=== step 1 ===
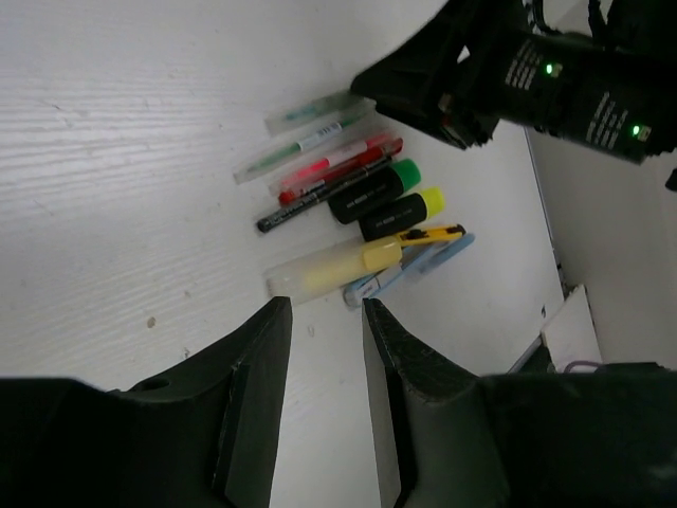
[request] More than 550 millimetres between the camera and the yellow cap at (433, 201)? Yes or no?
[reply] No.
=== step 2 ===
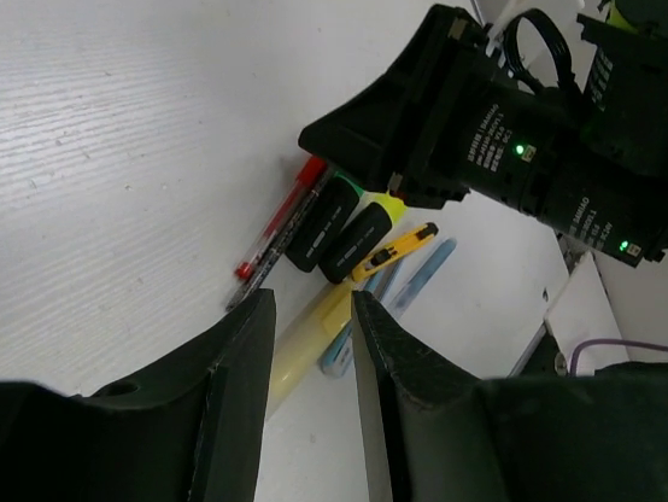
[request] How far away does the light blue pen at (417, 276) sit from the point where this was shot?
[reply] About 407 millimetres.
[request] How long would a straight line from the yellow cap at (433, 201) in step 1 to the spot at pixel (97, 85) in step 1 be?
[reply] About 275 millimetres.
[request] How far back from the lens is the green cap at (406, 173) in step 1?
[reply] About 361 millimetres.
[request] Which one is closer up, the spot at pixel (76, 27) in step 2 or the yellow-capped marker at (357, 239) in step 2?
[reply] The spot at pixel (76, 27) in step 2.
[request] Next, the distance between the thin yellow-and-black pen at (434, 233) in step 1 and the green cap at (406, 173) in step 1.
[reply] About 66 millimetres.
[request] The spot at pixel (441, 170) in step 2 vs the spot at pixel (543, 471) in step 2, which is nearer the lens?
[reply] The spot at pixel (543, 471) in step 2.
